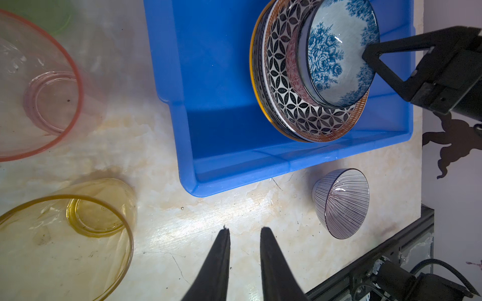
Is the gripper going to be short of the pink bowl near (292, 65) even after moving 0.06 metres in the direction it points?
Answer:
yes
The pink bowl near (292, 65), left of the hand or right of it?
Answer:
Right.
